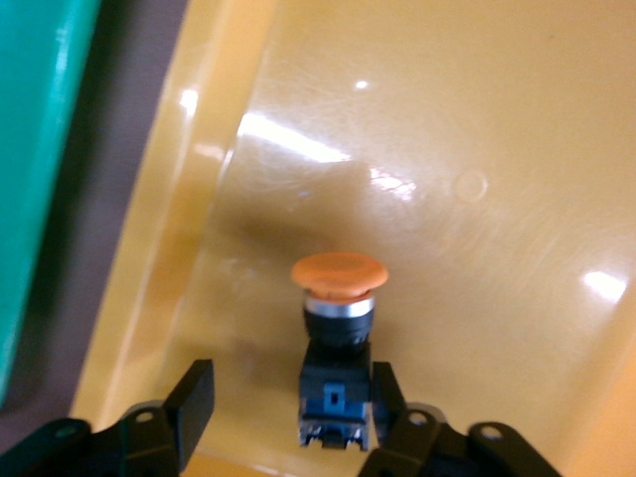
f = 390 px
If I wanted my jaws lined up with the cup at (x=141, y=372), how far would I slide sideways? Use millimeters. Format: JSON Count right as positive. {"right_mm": null}
